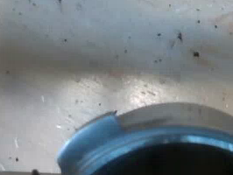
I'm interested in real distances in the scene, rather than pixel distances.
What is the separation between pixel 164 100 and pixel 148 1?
0.141 feet

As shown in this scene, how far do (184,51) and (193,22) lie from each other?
0.013m

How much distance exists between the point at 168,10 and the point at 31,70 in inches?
2.71

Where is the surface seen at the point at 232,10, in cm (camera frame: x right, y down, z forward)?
(4.7, -3.1, 21.4)

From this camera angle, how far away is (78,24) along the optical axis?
0.775 feet

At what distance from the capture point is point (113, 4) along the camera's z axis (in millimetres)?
229

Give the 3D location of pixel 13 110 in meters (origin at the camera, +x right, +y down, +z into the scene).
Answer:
(-0.047, 0.011, 0.254)

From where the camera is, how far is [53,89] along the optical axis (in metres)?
0.246

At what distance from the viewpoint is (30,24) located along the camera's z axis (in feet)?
0.798

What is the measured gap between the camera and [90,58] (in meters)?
0.237

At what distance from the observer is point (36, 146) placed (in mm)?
254

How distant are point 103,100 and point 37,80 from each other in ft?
0.106

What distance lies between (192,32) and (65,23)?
56mm

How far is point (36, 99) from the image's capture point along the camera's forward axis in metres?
0.249

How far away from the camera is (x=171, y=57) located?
0.226m

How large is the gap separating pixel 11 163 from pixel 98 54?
70 mm

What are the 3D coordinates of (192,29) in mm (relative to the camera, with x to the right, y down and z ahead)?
(31, -24, 221)

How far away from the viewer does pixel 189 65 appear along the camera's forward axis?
0.734 feet
